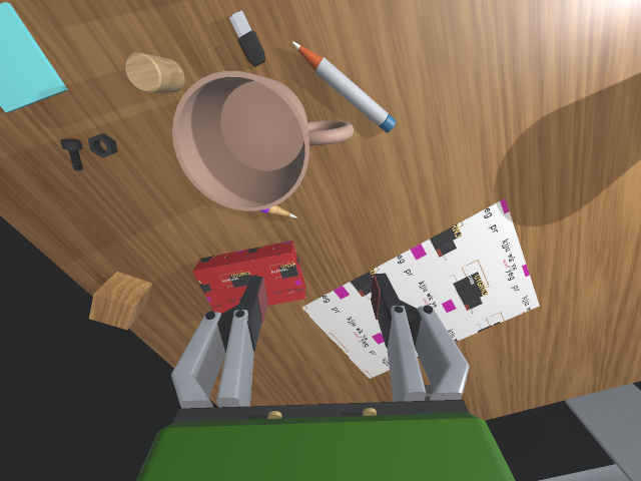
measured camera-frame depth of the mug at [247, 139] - 27.2 cm
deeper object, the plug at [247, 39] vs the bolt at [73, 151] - the bolt
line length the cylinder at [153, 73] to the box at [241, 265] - 19.4 cm
